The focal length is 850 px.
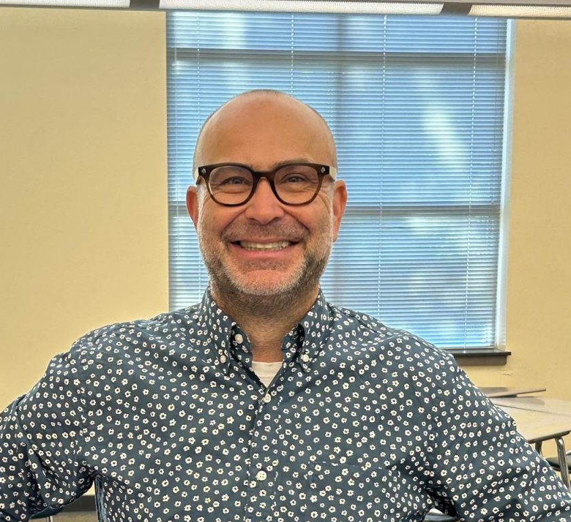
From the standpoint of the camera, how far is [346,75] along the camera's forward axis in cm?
538

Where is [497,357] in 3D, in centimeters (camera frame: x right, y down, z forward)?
(136, 62, 557)

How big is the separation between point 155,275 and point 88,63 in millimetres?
1327

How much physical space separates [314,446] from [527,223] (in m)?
4.54

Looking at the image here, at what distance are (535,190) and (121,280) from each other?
2676mm

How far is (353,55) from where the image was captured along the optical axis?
5.37 meters

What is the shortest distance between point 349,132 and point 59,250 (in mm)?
1944

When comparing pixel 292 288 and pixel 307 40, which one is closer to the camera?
pixel 292 288

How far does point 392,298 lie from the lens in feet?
18.3

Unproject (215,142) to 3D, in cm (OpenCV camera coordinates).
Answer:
(-11, -19, 133)

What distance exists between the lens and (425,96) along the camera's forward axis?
5.47 m

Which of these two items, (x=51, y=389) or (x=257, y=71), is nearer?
(x=51, y=389)

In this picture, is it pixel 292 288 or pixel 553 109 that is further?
pixel 553 109

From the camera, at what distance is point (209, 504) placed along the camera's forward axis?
1.24m

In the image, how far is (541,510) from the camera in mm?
1245

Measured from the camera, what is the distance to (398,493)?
1289 millimetres

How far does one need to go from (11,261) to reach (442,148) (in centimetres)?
278

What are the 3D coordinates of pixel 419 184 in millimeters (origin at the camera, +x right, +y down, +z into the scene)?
(867, -494, 5531)

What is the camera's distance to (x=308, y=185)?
1.34 m

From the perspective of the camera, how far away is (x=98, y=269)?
512 cm

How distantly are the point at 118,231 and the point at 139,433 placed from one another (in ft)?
13.0
